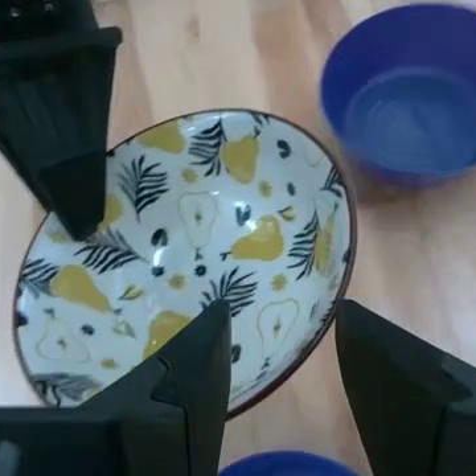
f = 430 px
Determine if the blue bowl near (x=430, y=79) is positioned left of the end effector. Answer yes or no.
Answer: no
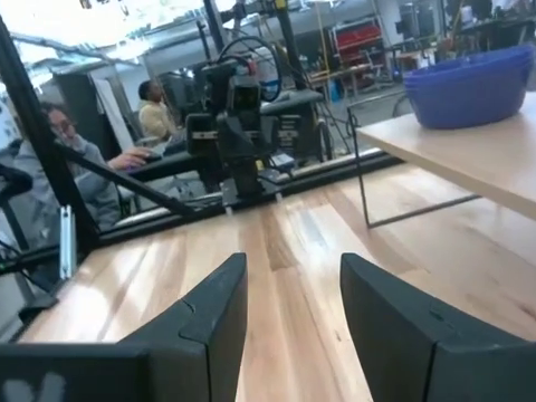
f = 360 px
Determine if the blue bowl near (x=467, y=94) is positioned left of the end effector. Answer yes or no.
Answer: no
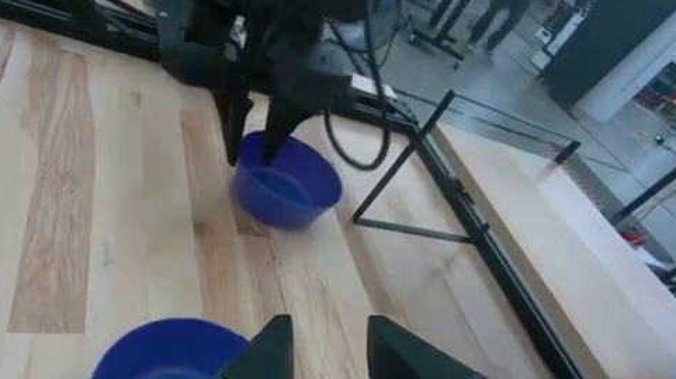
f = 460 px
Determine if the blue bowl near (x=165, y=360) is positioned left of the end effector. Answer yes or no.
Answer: yes
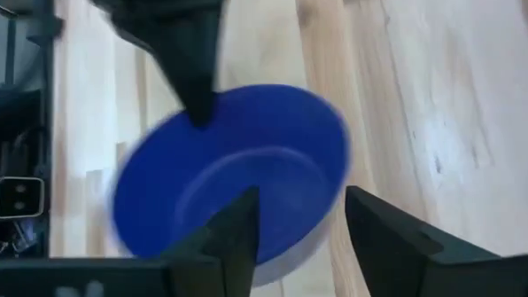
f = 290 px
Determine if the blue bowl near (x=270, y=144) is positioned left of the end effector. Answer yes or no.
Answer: yes
